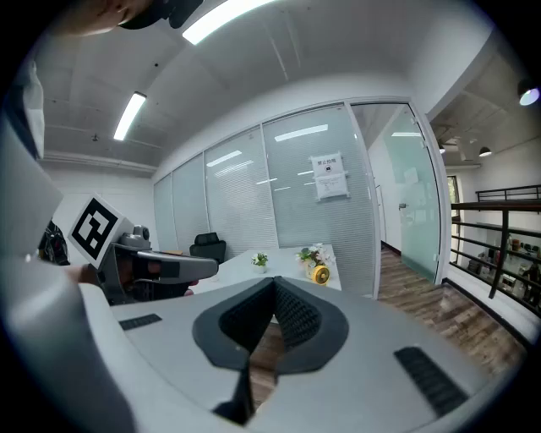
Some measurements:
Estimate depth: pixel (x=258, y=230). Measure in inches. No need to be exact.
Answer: 62 in
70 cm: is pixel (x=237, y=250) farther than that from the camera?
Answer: Yes
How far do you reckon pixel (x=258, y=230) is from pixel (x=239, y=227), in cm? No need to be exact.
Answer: 28 cm
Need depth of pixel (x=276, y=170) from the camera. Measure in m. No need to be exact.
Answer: 1.45 m
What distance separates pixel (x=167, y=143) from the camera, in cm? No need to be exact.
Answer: 241 cm
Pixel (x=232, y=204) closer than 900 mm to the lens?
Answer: No
